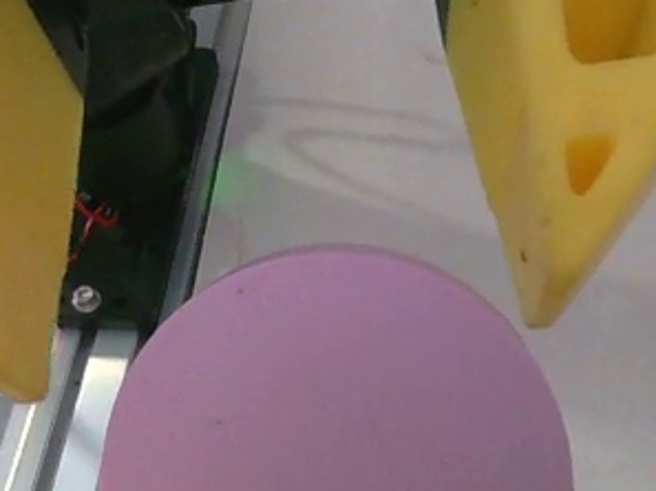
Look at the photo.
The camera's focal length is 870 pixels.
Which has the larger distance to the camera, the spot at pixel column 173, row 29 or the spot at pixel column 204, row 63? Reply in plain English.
Between the spot at pixel column 173, row 29 and the spot at pixel column 204, row 63, the greater distance from the camera belongs to the spot at pixel column 204, row 63.

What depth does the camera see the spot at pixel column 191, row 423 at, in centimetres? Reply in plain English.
In this image, the depth of the spot at pixel column 191, row 423 is roughly 6.9 cm.

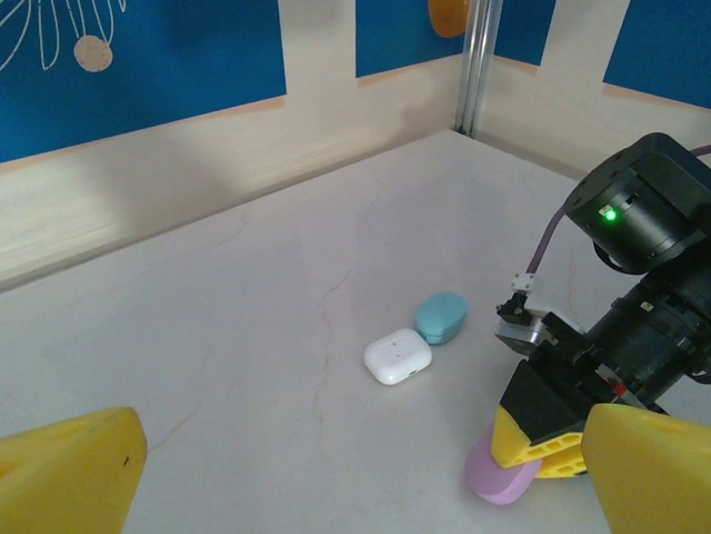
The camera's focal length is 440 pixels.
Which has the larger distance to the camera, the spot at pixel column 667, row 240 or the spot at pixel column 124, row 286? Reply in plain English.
Between the spot at pixel column 667, row 240 and the spot at pixel column 124, row 286, the greater distance from the camera belongs to the spot at pixel column 124, row 286.

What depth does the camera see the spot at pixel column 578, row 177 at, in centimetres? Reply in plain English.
In this image, the depth of the spot at pixel column 578, row 177 is roughly 73.2 cm.

